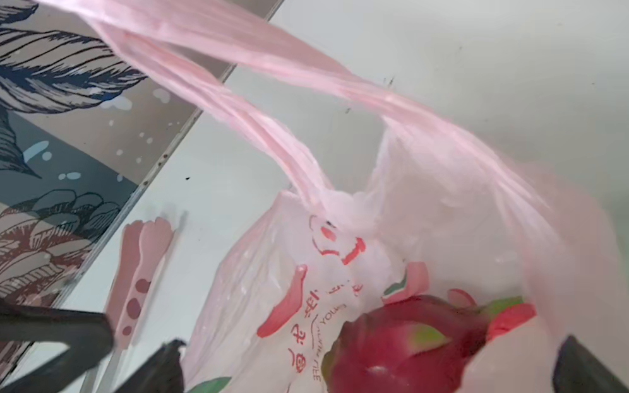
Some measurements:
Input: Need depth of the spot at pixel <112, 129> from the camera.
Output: 59.6 cm
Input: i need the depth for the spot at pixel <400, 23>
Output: 52.6 cm
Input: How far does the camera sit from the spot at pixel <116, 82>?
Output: 57.2 cm
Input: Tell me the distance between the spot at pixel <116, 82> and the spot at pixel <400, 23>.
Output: 37.5 cm
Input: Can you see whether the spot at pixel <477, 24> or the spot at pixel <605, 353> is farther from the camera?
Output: The spot at pixel <477, 24>
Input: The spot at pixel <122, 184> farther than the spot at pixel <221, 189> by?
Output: 10.5 cm
